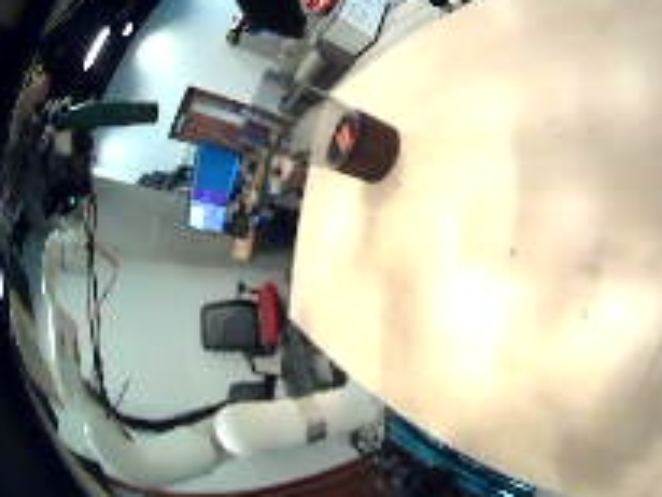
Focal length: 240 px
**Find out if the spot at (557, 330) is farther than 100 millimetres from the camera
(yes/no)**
Yes

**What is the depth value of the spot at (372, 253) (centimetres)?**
About 43.2 centimetres

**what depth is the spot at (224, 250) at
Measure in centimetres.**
About 276.7 centimetres

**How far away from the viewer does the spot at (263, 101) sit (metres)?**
About 0.301 metres

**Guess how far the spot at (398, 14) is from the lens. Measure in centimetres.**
About 177.9 centimetres

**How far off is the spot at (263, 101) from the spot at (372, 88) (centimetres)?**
About 34.4 centimetres

